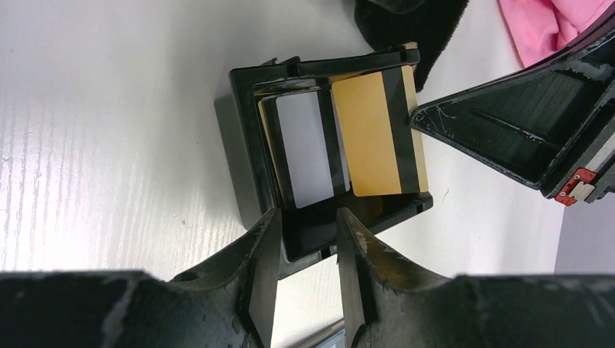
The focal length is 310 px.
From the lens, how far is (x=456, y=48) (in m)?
0.363

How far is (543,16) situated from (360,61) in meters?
0.401

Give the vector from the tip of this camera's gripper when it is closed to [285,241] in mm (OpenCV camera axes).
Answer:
(-15, 22, 42)

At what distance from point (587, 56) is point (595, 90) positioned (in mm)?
17

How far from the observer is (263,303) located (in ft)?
0.319

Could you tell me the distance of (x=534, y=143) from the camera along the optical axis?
170 millimetres

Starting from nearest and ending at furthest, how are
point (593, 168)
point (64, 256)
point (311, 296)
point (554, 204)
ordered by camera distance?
point (593, 168), point (64, 256), point (311, 296), point (554, 204)

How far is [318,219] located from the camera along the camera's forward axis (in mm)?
231

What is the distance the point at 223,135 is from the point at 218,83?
0.125 ft

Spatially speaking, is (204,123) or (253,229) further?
(204,123)

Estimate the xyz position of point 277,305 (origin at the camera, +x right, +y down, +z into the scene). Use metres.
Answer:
(-0.031, 0.113, 0.271)

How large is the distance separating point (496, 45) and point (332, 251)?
378 millimetres

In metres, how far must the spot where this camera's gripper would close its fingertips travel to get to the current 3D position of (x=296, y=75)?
0.078

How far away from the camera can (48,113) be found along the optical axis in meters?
0.179

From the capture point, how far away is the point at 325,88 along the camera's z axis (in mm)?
245

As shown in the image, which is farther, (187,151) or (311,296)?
(311,296)

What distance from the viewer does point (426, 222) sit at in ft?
1.201

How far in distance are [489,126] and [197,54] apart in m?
0.195

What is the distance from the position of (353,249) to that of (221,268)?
3.9cm

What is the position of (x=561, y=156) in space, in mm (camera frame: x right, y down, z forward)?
(127, -10, 158)

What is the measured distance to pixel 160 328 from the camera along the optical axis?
4.2cm

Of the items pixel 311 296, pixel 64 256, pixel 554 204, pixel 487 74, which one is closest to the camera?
pixel 64 256

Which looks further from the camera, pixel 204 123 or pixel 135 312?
pixel 204 123

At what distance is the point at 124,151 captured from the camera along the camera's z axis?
20.1 cm

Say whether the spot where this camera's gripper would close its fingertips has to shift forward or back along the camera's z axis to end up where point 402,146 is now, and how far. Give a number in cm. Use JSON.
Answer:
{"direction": "forward", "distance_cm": 6.2}

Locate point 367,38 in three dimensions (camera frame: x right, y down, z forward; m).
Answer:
(0.051, -0.127, 0.290)

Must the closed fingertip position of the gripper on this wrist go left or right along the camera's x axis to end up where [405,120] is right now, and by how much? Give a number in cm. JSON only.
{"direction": "right", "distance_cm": 6.3}
